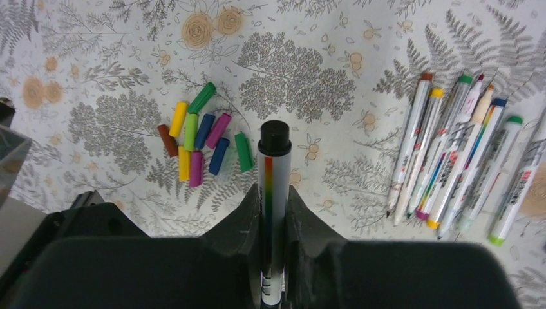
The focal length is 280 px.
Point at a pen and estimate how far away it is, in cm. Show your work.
Position in the image: (423, 87)
Edges: (389, 213), (427, 73)
Size in pixels = √((427 − 389)² + (213 − 73)²) = 145 px
True size ≈ 13.2 cm
Depth = focal length × true size ÷ size in pixels = 280 × 13.2 ÷ 145 = 25.5 cm
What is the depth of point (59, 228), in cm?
12.0
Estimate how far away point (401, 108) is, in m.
0.257
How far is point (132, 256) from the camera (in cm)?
3.3
